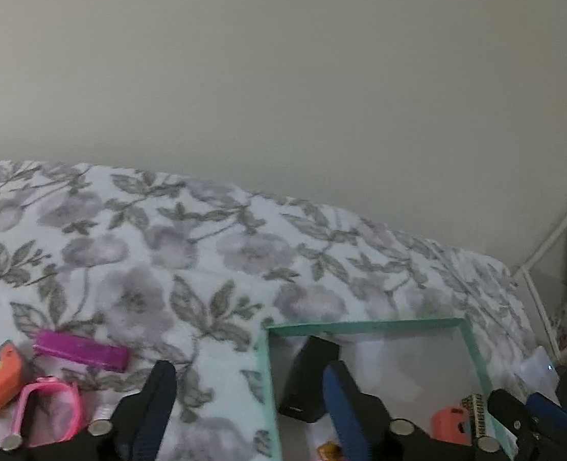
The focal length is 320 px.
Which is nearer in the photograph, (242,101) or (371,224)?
(242,101)

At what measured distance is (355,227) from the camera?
1.269ft

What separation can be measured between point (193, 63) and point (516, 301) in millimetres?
573

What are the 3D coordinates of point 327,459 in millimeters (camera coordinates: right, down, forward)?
(33, 144, 162)

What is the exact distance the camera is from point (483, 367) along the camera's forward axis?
0.25m

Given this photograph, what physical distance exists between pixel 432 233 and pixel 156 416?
0.47 m

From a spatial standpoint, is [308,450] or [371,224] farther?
[371,224]

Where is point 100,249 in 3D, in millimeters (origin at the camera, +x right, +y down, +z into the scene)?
(-172, 12, 261)

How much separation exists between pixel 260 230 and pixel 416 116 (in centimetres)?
24.0

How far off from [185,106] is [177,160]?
0.07 metres

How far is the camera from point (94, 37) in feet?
0.89

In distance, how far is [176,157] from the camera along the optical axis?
14.88 inches

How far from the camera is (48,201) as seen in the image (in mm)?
285

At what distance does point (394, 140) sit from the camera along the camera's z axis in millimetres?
371

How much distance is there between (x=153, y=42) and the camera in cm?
28.9

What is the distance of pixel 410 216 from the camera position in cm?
43.6

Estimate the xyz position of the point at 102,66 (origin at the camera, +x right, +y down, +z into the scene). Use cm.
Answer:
(-20.4, -21.0, 29.6)

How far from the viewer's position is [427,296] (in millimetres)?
338

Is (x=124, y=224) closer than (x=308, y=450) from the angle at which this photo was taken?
No

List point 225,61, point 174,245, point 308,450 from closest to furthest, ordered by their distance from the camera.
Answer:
point 308,450
point 174,245
point 225,61

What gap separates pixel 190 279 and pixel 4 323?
175 mm

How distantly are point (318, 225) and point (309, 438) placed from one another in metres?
0.24

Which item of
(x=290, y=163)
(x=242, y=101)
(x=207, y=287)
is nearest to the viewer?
(x=207, y=287)
